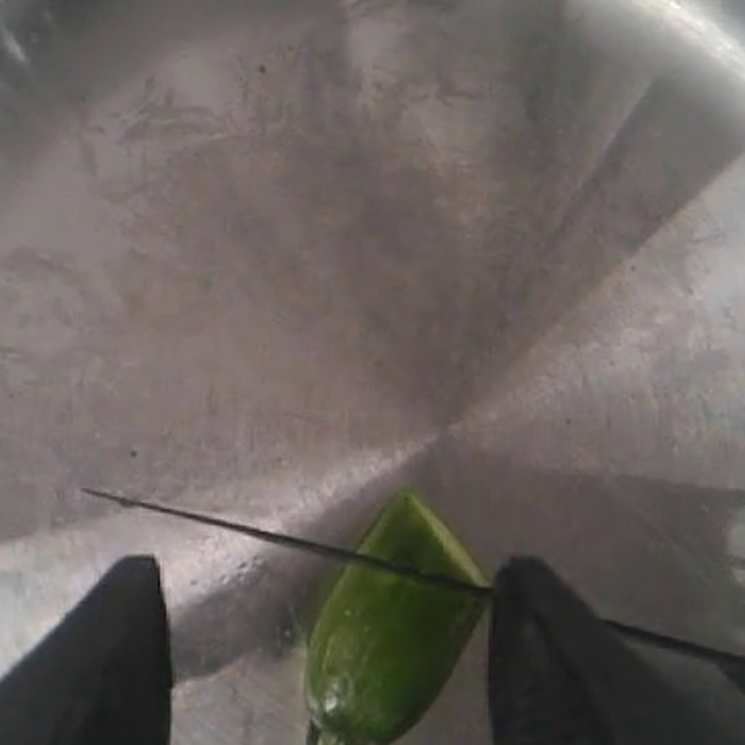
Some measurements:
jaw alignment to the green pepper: Right 1 centimeter and down 3 centimeters
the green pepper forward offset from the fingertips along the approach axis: 4 centimeters
